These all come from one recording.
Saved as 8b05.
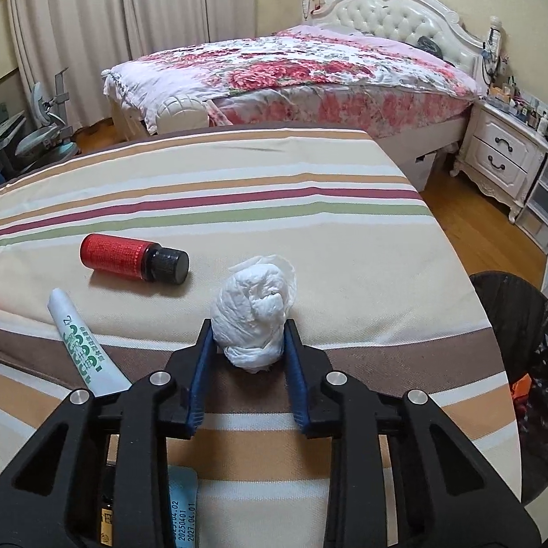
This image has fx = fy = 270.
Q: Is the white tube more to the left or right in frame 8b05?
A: Left
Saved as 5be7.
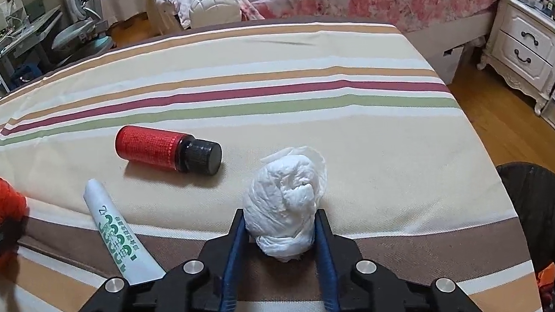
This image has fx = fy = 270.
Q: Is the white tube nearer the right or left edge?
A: Left
